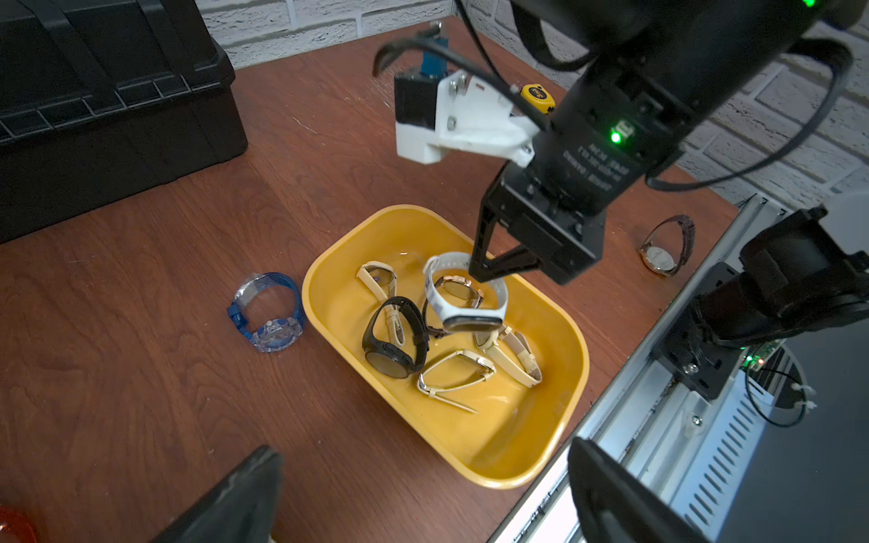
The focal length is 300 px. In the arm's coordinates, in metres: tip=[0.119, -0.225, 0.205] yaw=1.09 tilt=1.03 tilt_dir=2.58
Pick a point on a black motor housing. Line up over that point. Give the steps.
Black motor housing: at (598, 173)
Going straight down, the gripper lands at: (398, 468)
Gap right in the picture ≈ 0.092 m
Gap up in the picture ≈ 0.122 m
Picture right, in the arm's axes = (cos(yaw), sin(yaw)) = (cos(1.09), sin(1.09)) = (0.462, 0.887)
Picture up, in the arm's axes = (-sin(yaw), cos(yaw)) = (-0.887, 0.462)
Move = gap right × picture right + gap up × picture up = 0.092 × (0.462, 0.887) + 0.122 × (-0.887, 0.462) = (-0.066, 0.138) m
Target = tip + move = (0.119, -0.225) + (-0.066, 0.138) = (0.053, -0.087) m
Distance to move = √((-0.066)² + 0.138²) = 0.153 m
Lined up to begin with (within 0.02 m)? 0.153 ≥ 0.02, so no
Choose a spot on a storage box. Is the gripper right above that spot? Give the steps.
Storage box: at (470, 475)
Going straight down, the gripper lands at: (398, 468)
Gap right in the picture ≈ 0.047 m
Gap up in the picture ≈ -0.006 m
Picture right, in the arm's axes = (cos(yaw), sin(yaw)) = (cos(1.09), sin(1.09)) = (0.462, 0.887)
Picture up, in the arm's axes = (-sin(yaw), cos(yaw)) = (-0.887, 0.462)
Move = gap right × picture right + gap up × picture up = 0.047 × (0.462, 0.887) + (-0.006) × (-0.887, 0.462) = (0.027, 0.039) m
Target = tip + move = (0.119, -0.225) + (0.027, 0.039) = (0.146, -0.186) m
Distance to move = √(0.027² + 0.039²) = 0.047 m
Lined up (within 0.02 m)? 0.047 ≥ 0.02, so no
